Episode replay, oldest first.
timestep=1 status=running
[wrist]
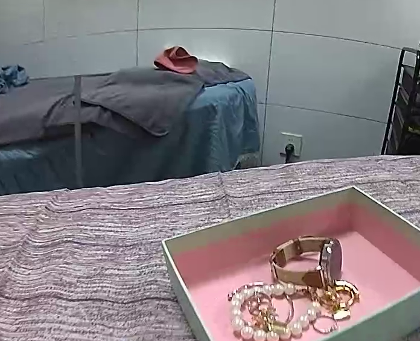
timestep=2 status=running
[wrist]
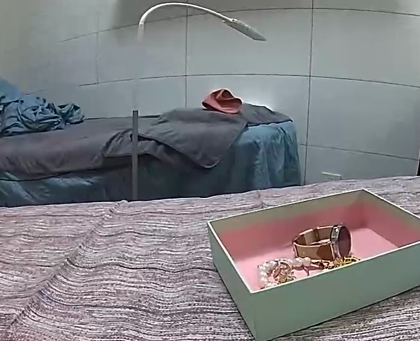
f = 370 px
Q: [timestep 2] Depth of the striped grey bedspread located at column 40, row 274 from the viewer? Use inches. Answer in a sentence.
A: I'd say 15.1 inches.
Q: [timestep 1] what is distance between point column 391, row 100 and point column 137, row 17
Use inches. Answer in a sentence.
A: That's roughly 43.8 inches.
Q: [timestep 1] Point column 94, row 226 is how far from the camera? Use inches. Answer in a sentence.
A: It's 16.1 inches away.
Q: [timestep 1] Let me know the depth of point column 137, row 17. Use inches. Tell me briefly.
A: 60.8 inches from the camera.
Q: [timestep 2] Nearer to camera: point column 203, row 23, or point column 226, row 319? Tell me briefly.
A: Looks like point column 226, row 319.
